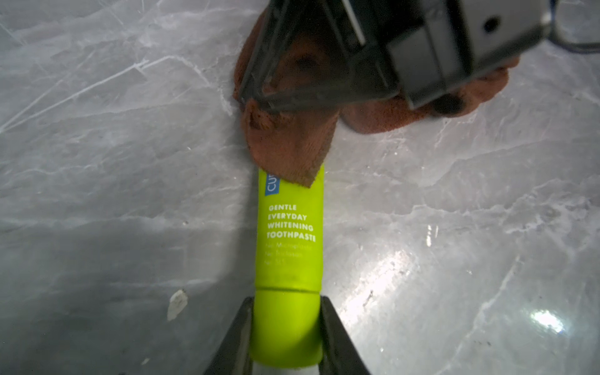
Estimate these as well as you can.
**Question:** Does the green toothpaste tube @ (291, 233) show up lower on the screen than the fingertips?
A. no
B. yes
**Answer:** A

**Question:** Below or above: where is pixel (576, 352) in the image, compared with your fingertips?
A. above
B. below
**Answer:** B

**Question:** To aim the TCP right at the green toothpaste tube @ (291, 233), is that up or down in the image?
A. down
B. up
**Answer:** B

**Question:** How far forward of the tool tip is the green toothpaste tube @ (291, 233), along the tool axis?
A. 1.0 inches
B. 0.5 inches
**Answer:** B

